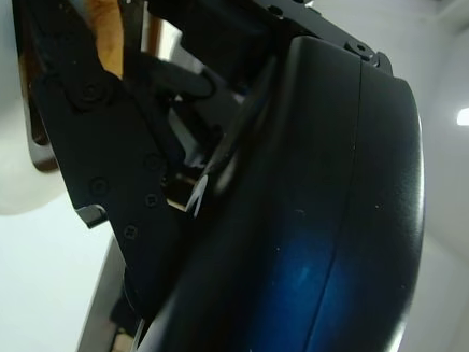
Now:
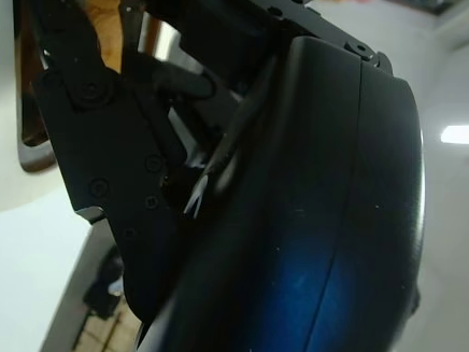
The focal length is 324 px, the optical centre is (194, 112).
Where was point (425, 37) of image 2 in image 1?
[428, 21]
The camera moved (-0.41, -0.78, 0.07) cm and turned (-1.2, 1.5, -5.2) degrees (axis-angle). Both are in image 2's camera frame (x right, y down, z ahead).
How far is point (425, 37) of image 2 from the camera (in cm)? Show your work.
Match in image 1: (428, 21)
Lens distortion: small
Without the rotation = (428, 21) rotated by (1.2, -1.5, 5.2) degrees = (424, 36)
Parallax in x = 424 - 425 = -1 px, too small to triangulate
Depth by eye ~ 372.1 cm
